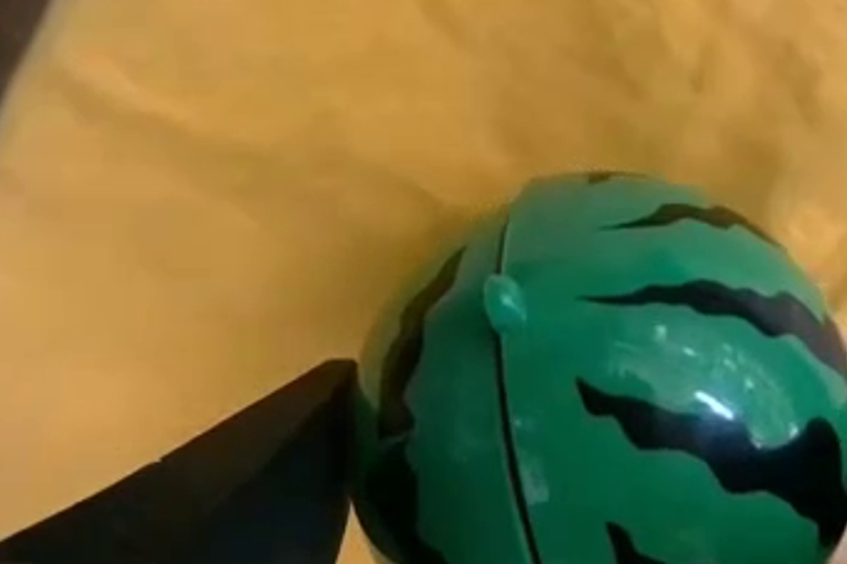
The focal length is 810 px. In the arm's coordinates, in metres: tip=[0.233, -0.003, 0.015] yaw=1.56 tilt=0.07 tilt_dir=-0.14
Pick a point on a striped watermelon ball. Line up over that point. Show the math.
Striped watermelon ball: pixel (602, 426)
Spot straight below the gripper: (603, 391)
Gap right in the picture ~ -0.003 m
Gap up in the picture ~ 0.016 m, ignoring height (the point only appears below the landing spot because of the viewpoint)
Picture right, in the arm's axes = (cos(yaw), sin(yaw)) = (cos(1.56), sin(1.56)) = (0.011, 1.000)
Picture up, in the arm's axes = (-sin(yaw), cos(yaw)) = (-1.000, 0.011)
Move = gap right * picture right + gap up * picture up = -0.003 * (0.011, 1.000) + 0.016 * (-1.000, 0.011) = (-0.016, -0.003) m
Goal = tip + move = (0.233, -0.003) + (-0.016, -0.003) = (0.217, -0.006) m
Length of the move = sqrt((-0.016)**2 + (-0.003)**2) = 0.016 m
Lined up before the move (within 0.02 m)? 0.016 < 0.02, so yes
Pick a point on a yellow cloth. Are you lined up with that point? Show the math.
Yellow cloth: pixel (458, 31)
Spot straight below the gripper: (603, 391)
Gap right in the picture ~ -0.020 m
Gap up in the picture ~ 0.045 m
Picture right, in the arm's axes = (cos(yaw), sin(yaw)) = (cos(1.56), sin(1.56)) = (0.011, 1.000)
Picture up, in the arm's axes = (-sin(yaw), cos(yaw)) = (-1.000, 0.011)
Move = gap right * picture right + gap up * picture up = -0.020 * (0.011, 1.000) + 0.045 * (-1.000, 0.011) = (-0.045, -0.020) m
Goal = tip + move = (0.233, -0.003) + (-0.045, -0.020) = (0.188, -0.023) m
Length of the move = sqrt((-0.045)**2 + (-0.020)**2) = 0.049 m
Lined up (within 0.02 m)? 0.049 >= 0.02, so no
